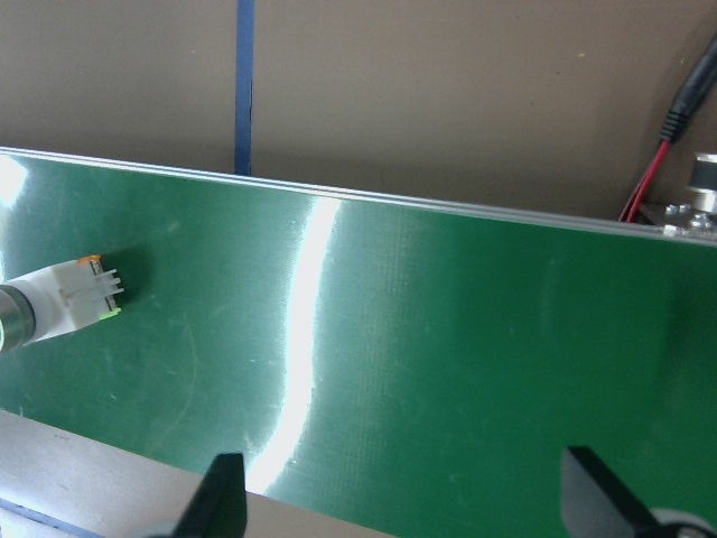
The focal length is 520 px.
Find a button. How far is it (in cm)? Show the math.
Location: (63, 303)
Opposite edges: (46, 268), (65, 332)
Apparent size = sqrt((65 - 46)^2 + (332 - 268)^2) = 67 px
Actual size: about 3.1 cm
Distance from the camera = focal length * actual size / apparent size = 520 * 3.1 / 67 = 24.1 cm
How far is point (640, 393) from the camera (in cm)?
19.0
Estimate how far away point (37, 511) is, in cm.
43.4
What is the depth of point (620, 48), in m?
0.226
